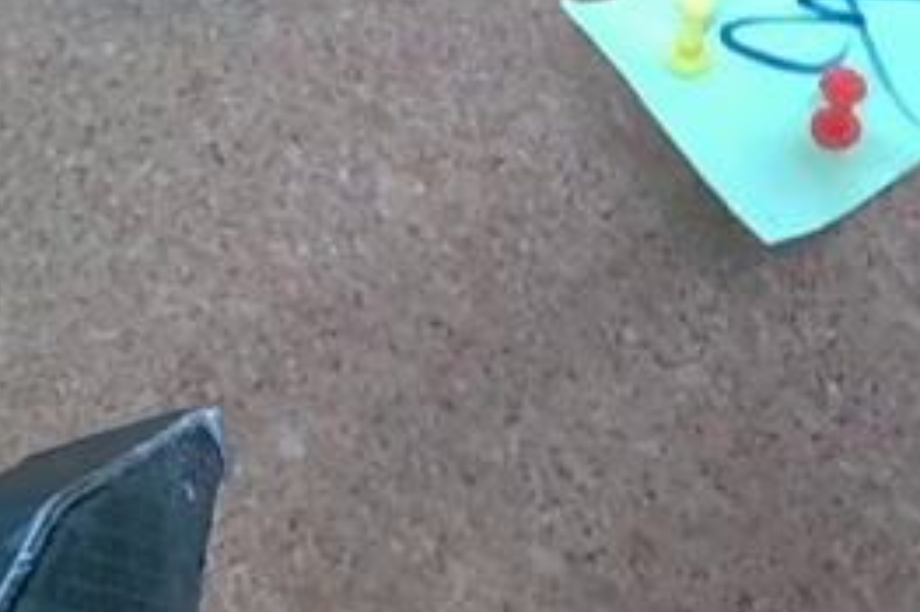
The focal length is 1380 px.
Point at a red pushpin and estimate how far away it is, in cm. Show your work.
Pixel: (834, 106)
Endpoints: (834, 148), (846, 65)
Apparent span = √((846 − 834)² + (148 − 65)²) = 84 px
Actual span ≈ 1.3 cm
Depth = focal length × actual span ÷ apparent span = 1380 × 1.3 ÷ 84 = 21.4 cm
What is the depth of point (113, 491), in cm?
7.9
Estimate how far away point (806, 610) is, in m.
0.18
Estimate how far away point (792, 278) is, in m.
0.20
